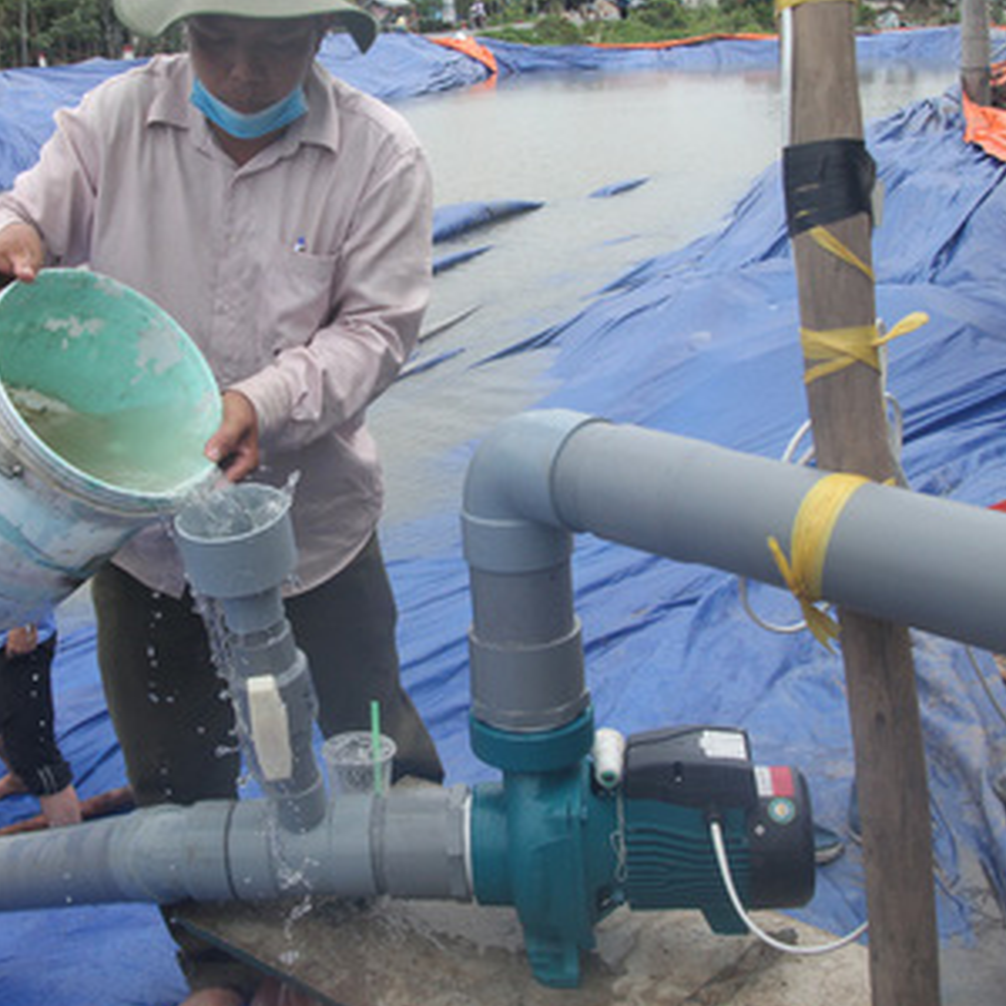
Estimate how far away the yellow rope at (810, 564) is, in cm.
146.7
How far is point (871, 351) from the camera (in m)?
1.564
